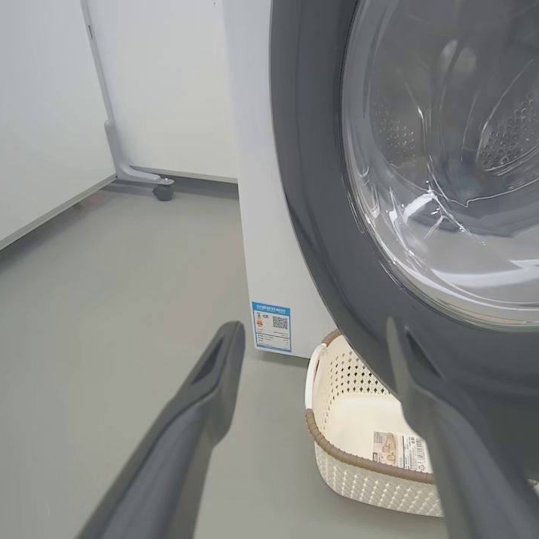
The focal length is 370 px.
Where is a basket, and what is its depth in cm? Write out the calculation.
Pixel: (367, 483)
Endpoints: (310, 359), (406, 513)
Size in pixels = sqrt((406 - 310)^2 + (513 - 359)^2) = 181 px
Actual size ≈ 20.3 cm
Depth = focal length * actual size / size in pixels = 370 * 20.3 / 181 = 41.5 cm
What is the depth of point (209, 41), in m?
0.80
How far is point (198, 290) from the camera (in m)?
0.71
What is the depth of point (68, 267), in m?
0.69
